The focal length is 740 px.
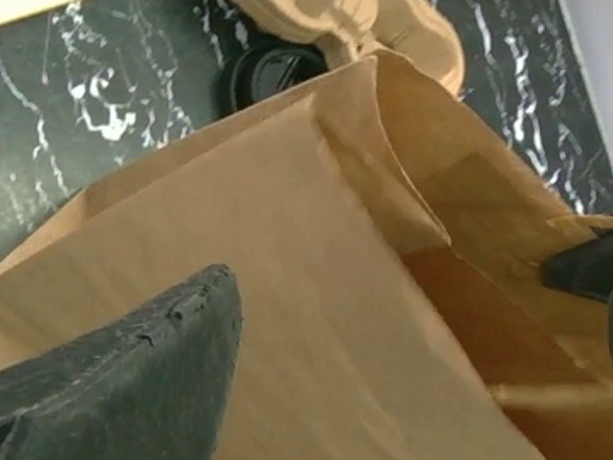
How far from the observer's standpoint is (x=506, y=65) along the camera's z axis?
704mm

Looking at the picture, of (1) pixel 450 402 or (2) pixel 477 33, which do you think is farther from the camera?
(2) pixel 477 33

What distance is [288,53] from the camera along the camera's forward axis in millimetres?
523

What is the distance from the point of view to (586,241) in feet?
0.81

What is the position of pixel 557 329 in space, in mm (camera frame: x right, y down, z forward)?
(99, 39, 280)

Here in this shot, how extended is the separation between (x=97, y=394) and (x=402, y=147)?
16.2 centimetres

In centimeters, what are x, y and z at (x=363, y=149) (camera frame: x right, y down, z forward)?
(1.7, -2.3, 21.0)

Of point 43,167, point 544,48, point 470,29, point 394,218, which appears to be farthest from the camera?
point 544,48

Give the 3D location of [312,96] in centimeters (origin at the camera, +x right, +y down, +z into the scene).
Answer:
(0.2, -3.9, 21.5)

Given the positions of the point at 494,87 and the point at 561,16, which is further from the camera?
the point at 561,16

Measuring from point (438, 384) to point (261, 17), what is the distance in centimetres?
33.5

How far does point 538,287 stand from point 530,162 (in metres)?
0.47

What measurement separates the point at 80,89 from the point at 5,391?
16.16 inches

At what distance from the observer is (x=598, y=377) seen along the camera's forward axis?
285 mm

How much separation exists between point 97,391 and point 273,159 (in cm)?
14.2

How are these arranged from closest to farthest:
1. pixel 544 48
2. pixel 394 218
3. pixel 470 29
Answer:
pixel 394 218
pixel 470 29
pixel 544 48

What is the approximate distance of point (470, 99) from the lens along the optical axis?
0.67m

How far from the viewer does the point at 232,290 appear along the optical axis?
14.8 centimetres

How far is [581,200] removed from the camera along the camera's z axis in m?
0.74

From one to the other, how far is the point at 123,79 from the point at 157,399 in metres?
0.41

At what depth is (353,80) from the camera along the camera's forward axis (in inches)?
8.08

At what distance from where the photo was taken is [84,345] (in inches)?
4.12
